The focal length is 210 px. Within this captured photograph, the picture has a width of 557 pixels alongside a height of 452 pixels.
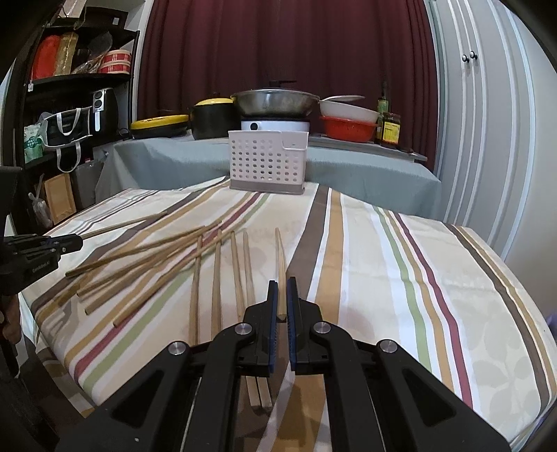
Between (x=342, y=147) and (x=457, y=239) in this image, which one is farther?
(x=342, y=147)

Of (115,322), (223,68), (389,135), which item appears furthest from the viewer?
(223,68)

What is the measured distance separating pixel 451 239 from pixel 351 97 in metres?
0.677

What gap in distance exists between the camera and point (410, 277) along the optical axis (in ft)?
0.746

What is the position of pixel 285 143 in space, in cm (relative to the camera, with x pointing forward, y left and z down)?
(43.9, -1.0, -20.2)

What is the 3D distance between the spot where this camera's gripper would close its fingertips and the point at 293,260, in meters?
0.132

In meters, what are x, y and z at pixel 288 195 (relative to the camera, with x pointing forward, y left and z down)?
(0.482, -0.016, -0.090)

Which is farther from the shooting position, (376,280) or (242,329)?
(376,280)

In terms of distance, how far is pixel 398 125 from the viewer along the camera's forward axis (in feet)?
1.888

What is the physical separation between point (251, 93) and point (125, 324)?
2.219 ft

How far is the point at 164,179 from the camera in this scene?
2.302 feet

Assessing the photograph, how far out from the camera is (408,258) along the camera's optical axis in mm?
266

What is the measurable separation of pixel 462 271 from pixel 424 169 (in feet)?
1.398

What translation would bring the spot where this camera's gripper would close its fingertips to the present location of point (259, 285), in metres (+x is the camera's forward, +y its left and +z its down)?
(0.087, 0.023, 0.016)

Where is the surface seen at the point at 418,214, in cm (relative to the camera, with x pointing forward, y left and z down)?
(53.9, -41.1, -6.3)

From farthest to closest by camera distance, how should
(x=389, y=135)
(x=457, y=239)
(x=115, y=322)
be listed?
1. (x=389, y=135)
2. (x=457, y=239)
3. (x=115, y=322)

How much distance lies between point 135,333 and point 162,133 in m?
0.905

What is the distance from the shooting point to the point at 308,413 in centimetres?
10.2

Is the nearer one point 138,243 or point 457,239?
point 138,243

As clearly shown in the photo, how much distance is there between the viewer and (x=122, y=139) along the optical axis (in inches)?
36.33

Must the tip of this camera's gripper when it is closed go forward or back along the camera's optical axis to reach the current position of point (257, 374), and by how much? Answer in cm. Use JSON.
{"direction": "back", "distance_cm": 7.1}

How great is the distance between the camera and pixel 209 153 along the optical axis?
2.141ft

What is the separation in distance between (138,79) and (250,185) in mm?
1316

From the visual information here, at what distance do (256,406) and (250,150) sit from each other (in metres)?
0.473

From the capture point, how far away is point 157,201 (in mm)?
438

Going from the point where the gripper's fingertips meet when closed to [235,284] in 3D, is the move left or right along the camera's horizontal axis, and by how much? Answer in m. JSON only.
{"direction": "left", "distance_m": 0.049}

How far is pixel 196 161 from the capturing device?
644 mm
